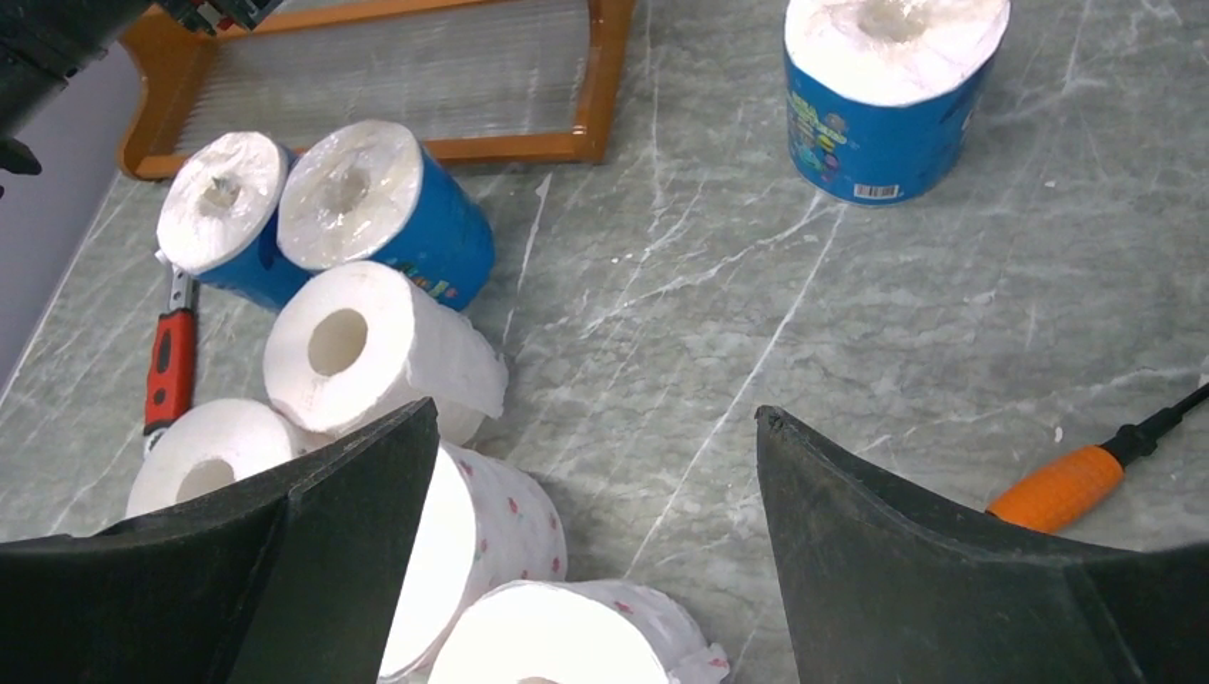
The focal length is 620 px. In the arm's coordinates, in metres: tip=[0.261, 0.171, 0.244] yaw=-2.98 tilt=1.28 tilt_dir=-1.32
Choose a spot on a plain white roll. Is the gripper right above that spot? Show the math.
Plain white roll: at (585, 633)
Spot straight below the gripper: (734, 520)
Error right in the image: about -0.045 m
Error up in the image: about -0.054 m
Image right, in the arm's axes = (cos(yaw), sin(yaw)) = (cos(-2.98), sin(-2.98)) = (-0.987, -0.161)
Image up, in the arm's axes = (-sin(yaw), cos(yaw)) = (0.161, -0.987)
Move = error right * image right + error up * image up = -0.045 * (-0.987, -0.161) + (-0.054) * (0.161, -0.987) = (0.036, 0.061) m
New position = tip + move = (0.261, 0.171) + (0.036, 0.061) = (0.297, 0.232) m
Length of the move = sqrt(0.036^2 + 0.061^2) = 0.071 m
Lined up (within 0.02 m)? 0.071 >= 0.02, so no
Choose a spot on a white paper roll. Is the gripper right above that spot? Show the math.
White paper roll: at (371, 349)
Spot straight below the gripper: (734, 520)
Error right in the image: about -0.178 m
Error up in the image: about 0.086 m
Image right, in the arm's axes = (cos(yaw), sin(yaw)) = (cos(-2.98), sin(-2.98)) = (-0.987, -0.161)
Image up, in the arm's axes = (-sin(yaw), cos(yaw)) = (0.161, -0.987)
Move = error right * image right + error up * image up = -0.178 * (-0.987, -0.161) + 0.086 * (0.161, -0.987) = (0.190, -0.056) m
New position = tip + move = (0.261, 0.171) + (0.190, -0.056) = (0.451, 0.115) m
Length of the move = sqrt(0.190^2 + (-0.056)^2) = 0.198 m
Lined up (within 0.02 m)? 0.198 >= 0.02, so no
